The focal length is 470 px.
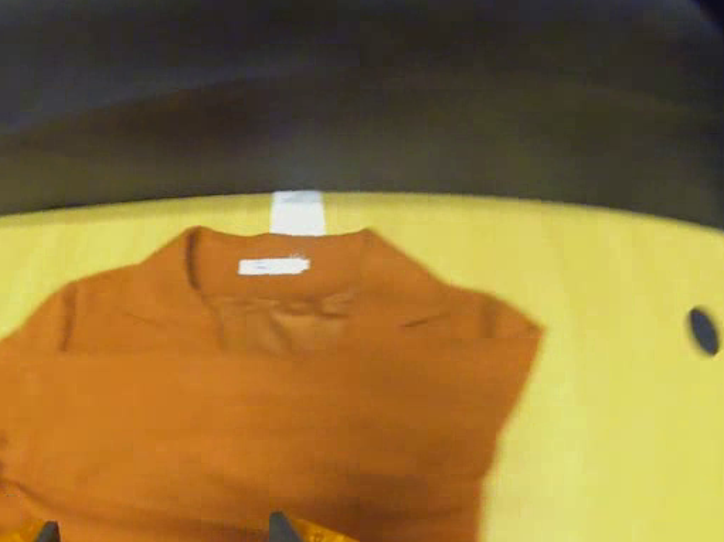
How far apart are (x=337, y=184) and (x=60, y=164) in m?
0.266

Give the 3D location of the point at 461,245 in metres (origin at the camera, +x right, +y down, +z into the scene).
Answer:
(0.095, -0.028, 0.421)

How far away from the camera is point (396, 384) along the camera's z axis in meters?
0.312

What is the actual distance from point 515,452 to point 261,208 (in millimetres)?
330

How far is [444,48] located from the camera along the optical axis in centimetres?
27.2

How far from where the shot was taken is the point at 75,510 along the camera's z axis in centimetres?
23.5

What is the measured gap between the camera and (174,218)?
430 mm

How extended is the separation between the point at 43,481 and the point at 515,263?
452mm

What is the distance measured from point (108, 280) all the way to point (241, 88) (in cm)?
22.9

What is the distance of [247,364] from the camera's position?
12.45 inches

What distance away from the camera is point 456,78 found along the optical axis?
29.9 centimetres

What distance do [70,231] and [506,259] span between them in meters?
0.454

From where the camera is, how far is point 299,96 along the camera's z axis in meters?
0.314

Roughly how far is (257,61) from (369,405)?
270mm

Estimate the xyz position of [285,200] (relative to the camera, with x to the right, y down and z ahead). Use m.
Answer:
(-0.072, -0.079, 0.442)

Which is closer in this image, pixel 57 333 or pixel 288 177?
pixel 57 333

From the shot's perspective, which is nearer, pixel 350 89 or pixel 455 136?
pixel 350 89

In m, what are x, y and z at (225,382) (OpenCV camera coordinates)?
(-0.095, 0.090, 0.304)

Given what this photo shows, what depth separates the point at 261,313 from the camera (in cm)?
35.6

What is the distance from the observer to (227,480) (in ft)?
0.836

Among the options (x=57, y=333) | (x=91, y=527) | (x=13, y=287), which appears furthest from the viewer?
(x=13, y=287)

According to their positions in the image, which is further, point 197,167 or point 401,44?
point 197,167

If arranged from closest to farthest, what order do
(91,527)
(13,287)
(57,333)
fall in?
(91,527) < (57,333) < (13,287)
